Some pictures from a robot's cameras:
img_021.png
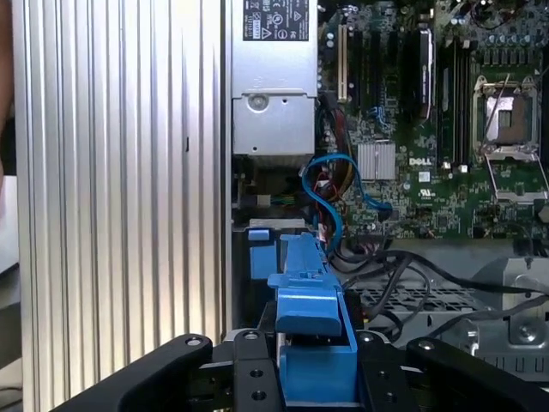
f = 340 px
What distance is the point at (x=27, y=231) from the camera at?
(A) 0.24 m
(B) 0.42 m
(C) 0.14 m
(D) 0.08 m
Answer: B
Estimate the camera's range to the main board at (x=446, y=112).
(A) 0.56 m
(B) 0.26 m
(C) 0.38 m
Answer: C
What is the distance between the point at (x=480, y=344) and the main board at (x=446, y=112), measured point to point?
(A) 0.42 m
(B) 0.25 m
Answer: B
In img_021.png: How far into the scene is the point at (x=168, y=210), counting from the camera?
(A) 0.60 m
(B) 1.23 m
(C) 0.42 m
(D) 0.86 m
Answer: C
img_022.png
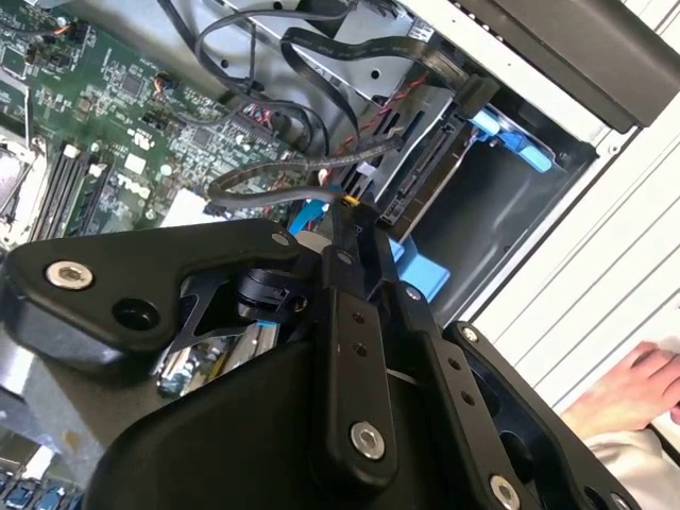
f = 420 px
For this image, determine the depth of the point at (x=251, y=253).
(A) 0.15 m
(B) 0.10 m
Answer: B
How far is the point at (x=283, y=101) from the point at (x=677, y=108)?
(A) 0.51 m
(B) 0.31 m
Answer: B
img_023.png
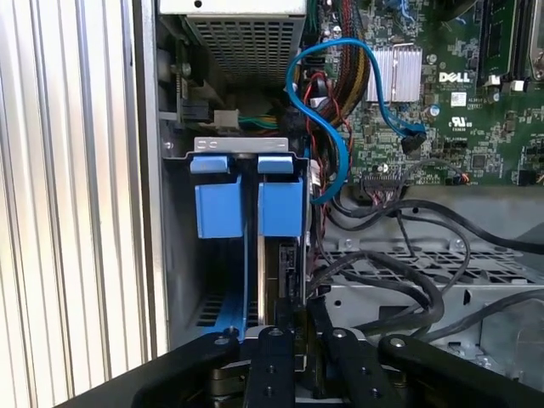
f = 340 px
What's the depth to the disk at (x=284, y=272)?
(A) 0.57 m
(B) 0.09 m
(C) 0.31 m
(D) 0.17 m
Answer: D
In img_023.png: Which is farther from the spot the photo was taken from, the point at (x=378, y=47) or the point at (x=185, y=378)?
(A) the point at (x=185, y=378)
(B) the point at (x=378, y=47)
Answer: B
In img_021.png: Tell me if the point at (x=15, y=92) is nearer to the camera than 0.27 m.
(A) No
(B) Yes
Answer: A
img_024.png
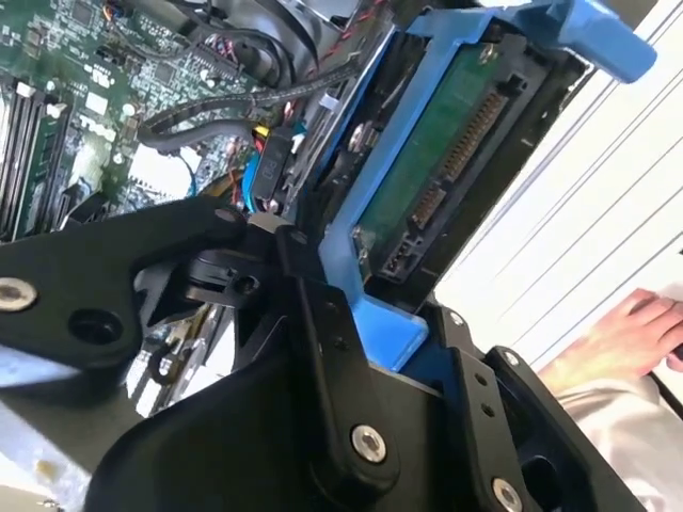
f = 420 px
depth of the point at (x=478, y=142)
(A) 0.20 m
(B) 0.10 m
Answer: B
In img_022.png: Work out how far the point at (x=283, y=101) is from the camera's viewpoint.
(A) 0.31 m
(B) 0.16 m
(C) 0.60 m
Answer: A
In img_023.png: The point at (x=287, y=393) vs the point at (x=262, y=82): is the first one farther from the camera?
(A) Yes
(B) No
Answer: B
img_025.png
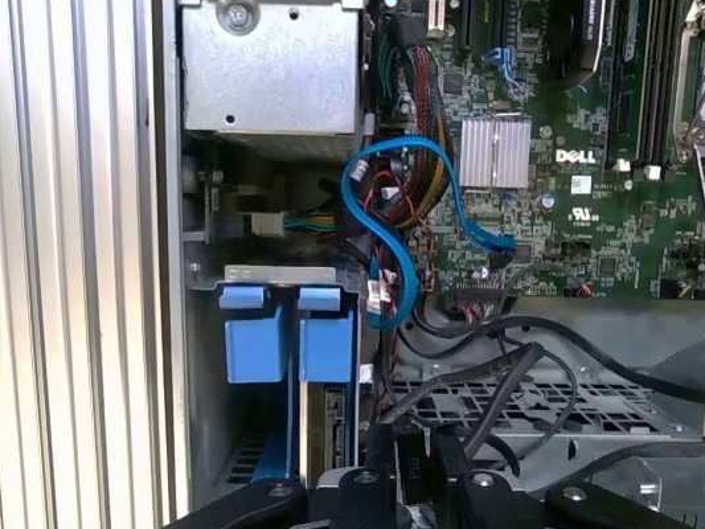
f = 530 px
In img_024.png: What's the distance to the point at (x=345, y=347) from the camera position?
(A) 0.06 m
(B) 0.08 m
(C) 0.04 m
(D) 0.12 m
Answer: B
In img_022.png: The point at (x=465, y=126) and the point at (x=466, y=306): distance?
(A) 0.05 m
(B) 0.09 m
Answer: B
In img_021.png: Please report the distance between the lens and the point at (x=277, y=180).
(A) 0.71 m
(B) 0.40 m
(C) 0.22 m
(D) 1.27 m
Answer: B
